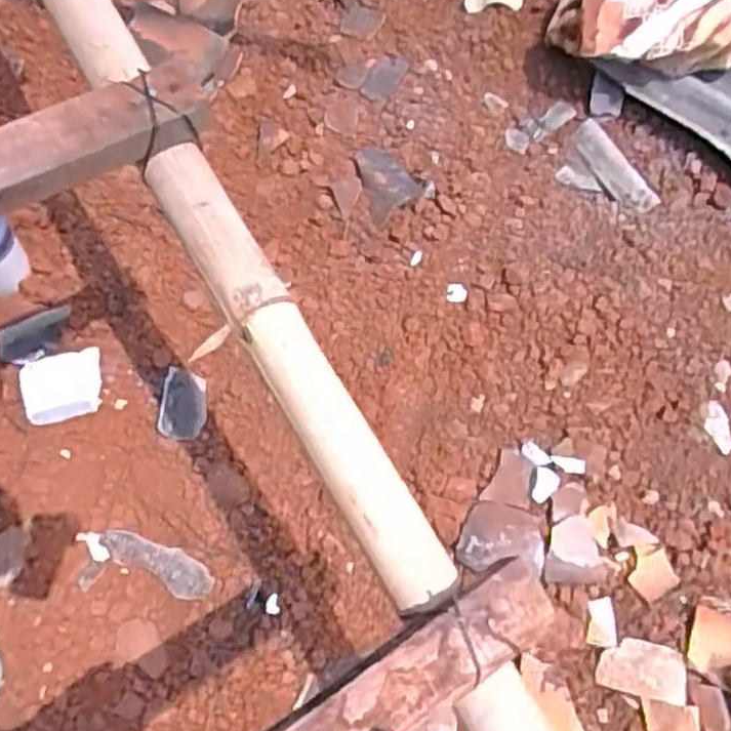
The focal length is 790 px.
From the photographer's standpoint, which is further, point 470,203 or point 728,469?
point 470,203

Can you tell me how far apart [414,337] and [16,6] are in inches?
34.69

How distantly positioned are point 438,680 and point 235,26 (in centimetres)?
107.7

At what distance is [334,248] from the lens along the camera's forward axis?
1.134 meters

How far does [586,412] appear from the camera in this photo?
3.463 ft

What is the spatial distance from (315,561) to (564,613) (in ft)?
0.987

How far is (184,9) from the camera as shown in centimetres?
127.4

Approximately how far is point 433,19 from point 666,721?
3.473 ft

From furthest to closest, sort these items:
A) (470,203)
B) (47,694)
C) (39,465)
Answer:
(470,203), (39,465), (47,694)

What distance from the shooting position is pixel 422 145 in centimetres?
118.9

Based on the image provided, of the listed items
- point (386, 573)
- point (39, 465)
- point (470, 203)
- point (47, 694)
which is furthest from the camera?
point (470, 203)

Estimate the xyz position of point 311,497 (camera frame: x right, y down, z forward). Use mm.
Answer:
(-72, 166, 1001)

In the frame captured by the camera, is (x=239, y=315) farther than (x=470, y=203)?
No

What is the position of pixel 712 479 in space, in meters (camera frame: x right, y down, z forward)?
(0.433, 0.141, 1.031)

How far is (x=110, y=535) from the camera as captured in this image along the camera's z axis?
37.89 inches

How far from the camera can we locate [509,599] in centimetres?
55.5

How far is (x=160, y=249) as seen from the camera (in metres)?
1.136

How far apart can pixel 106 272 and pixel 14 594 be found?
0.452 m

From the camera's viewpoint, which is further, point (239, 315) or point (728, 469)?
point (728, 469)

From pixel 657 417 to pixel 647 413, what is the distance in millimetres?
13

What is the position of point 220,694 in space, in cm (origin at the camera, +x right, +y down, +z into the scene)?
(-17.1, 38.0, 92.4)

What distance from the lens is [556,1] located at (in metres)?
1.256

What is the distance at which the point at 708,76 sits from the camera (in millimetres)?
1179
